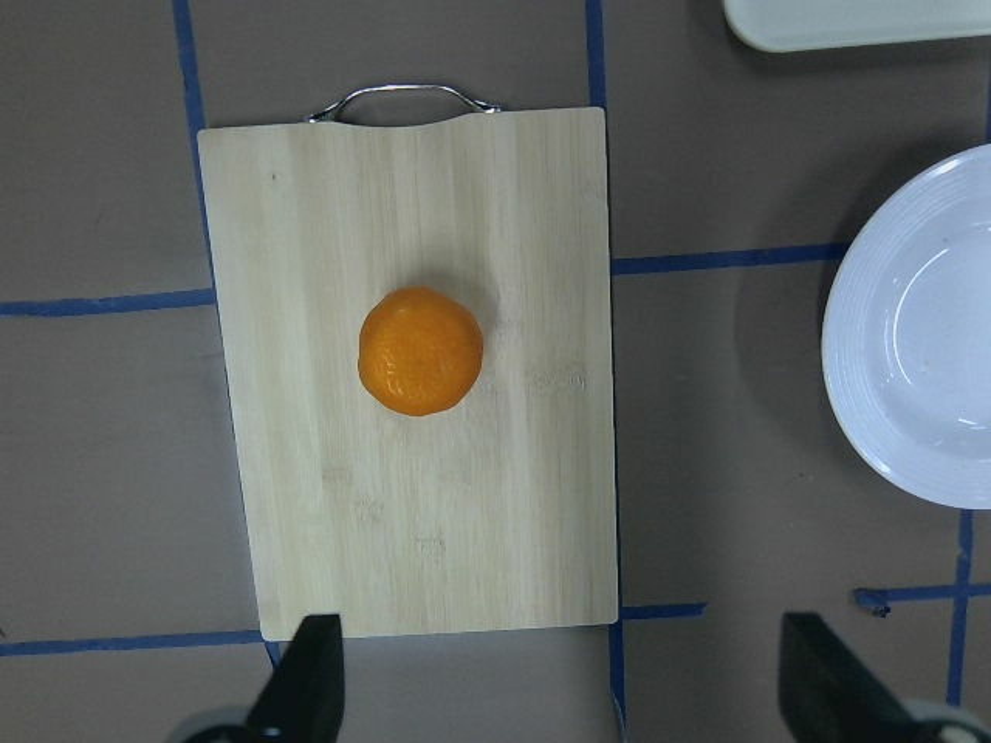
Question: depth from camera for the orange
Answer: 0.383 meters.

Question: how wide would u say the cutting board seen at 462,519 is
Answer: 0.244 meters.

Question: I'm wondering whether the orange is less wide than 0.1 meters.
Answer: Yep.

